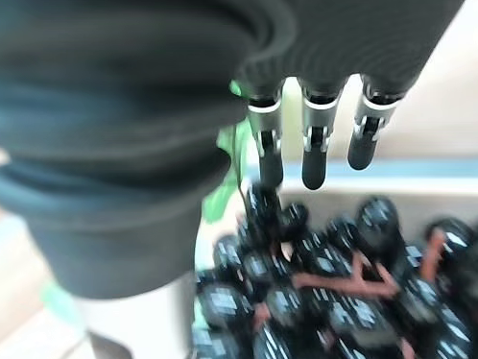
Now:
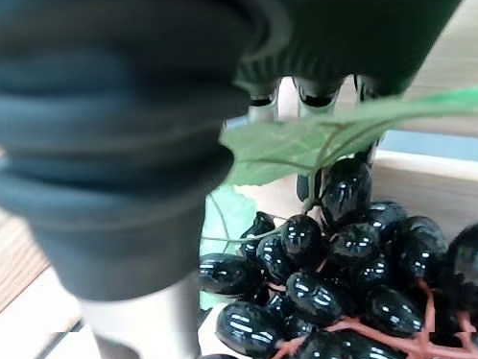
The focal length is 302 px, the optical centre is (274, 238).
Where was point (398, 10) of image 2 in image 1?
on the gripper
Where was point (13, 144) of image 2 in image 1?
on the gripper
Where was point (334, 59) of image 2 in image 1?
on the gripper
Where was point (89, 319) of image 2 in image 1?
on the gripper
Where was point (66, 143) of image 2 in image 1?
on the gripper
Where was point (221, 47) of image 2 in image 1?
on the gripper
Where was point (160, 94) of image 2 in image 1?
on the gripper
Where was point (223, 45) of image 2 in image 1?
on the gripper
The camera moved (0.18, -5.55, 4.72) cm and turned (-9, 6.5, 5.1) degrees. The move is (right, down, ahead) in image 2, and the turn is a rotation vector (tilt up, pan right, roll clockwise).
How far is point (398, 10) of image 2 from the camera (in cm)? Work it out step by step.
Same point in image 1: it moves with the camera, so can't triangulate
Depth ≈ 5.9 cm
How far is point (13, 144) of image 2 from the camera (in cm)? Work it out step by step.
Same point in image 1: it moves with the camera, so can't triangulate
Depth ≈ 4.3 cm
